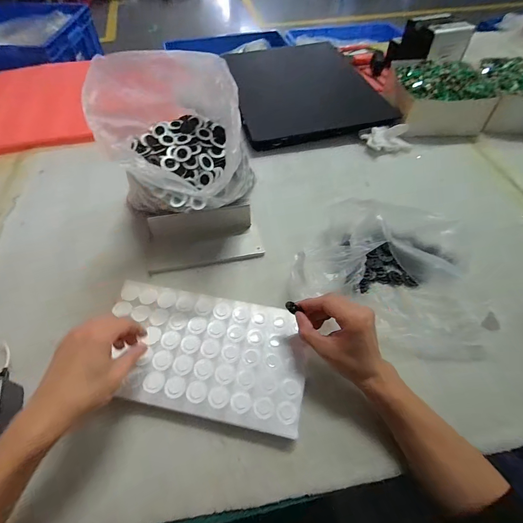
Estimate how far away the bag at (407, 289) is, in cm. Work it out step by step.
Endpoints: (289, 294), (479, 294)
True size: about 29.7 cm
Apparent size = 479 - 289 = 190 px
Focal length: about 310 px
Depth = focal length * true size / apparent size = 310 * 29.7 / 190 = 48.5 cm
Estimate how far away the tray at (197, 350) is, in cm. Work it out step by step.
Endpoints: (112, 313), (302, 347)
True size: about 26.3 cm
Apparent size = sqrt((302 - 112)^2 + (347 - 313)^2) = 193 px
Depth = focal length * true size / apparent size = 310 * 26.3 / 193 = 42.2 cm
